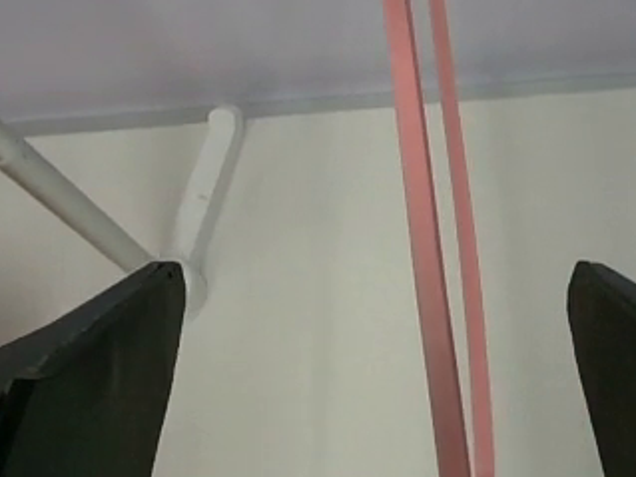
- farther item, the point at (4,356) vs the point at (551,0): the point at (551,0)
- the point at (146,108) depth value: 81.5 centimeters
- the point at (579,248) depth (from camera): 61.2 centimeters
